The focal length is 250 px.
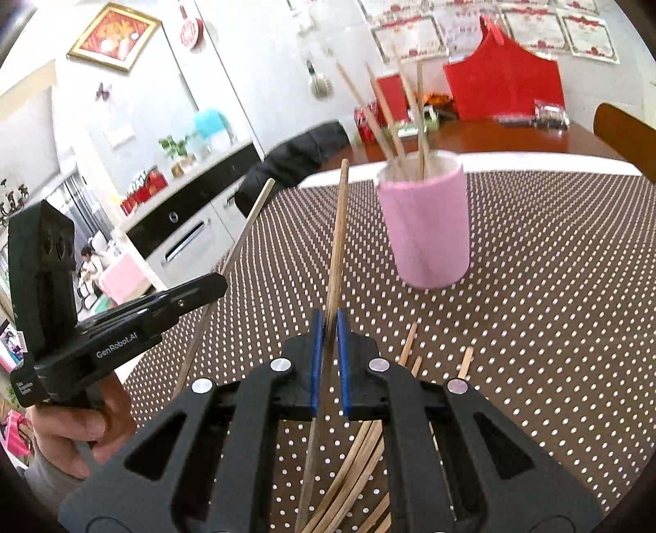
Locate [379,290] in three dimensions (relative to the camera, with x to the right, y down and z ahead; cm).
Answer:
(5.1, 3.7, 25.5)

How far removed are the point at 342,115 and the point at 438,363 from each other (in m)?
1.149

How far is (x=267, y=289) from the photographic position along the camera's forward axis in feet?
1.066

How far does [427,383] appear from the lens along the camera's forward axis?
0.235ft

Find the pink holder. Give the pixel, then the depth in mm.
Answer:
[427,229], 196 mm

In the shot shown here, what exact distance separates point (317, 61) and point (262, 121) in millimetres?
513

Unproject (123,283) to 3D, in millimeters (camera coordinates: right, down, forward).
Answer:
(-2282, 334, 2108)

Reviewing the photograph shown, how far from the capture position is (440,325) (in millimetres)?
196

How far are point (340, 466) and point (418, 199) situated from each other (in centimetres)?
20.6

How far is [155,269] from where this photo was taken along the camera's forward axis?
36.39 inches

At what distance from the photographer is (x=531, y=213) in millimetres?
245

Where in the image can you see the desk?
[574, 287]

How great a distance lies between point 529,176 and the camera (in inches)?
12.10

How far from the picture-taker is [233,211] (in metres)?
1.284

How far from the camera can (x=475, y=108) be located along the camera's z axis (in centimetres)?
62.1

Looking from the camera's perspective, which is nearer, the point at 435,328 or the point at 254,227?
the point at 435,328

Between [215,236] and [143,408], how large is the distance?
108.0 centimetres

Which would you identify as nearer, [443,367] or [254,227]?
[443,367]

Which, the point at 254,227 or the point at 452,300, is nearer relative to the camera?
the point at 452,300
